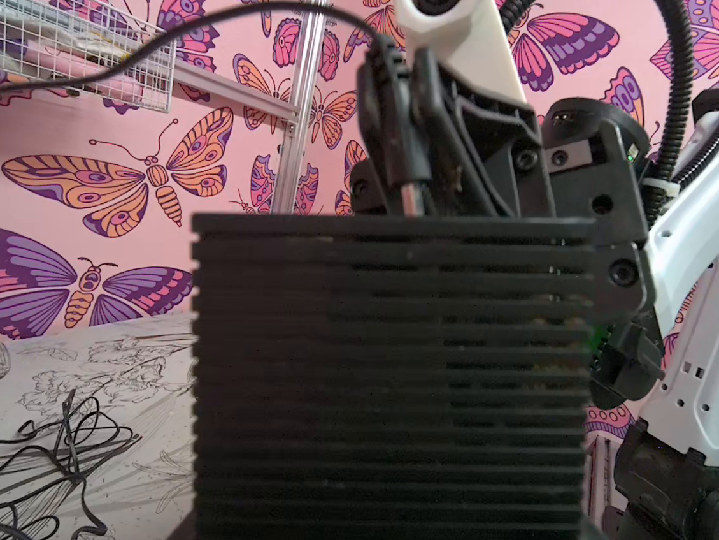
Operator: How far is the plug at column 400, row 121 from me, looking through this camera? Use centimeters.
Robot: 8.2cm
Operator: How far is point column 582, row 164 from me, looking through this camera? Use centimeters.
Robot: 14.9cm
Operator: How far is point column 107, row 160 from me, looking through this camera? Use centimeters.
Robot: 67.3cm
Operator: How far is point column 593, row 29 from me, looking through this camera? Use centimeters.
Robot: 66.8cm
